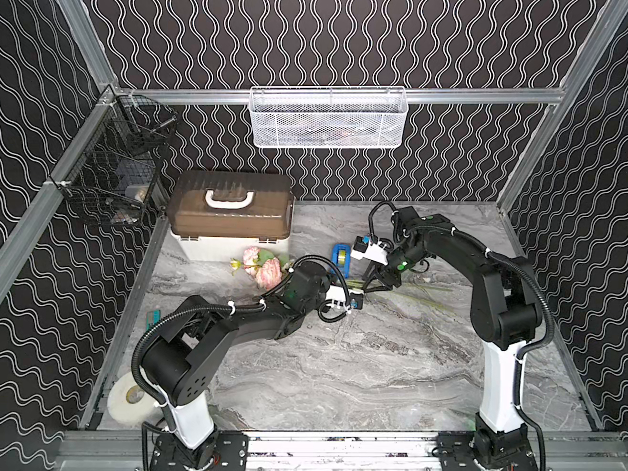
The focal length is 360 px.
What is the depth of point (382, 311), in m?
0.973
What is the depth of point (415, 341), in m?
0.921
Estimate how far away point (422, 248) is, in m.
0.755
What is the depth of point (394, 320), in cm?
95.8
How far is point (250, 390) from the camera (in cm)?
84.8
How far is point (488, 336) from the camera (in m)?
0.579
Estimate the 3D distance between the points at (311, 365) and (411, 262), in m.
0.351
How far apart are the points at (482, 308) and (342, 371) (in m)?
0.415
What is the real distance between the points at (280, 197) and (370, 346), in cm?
45.2
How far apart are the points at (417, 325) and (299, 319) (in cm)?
38.9
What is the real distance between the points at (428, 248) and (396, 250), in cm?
12.8
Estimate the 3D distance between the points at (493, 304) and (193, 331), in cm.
46.8
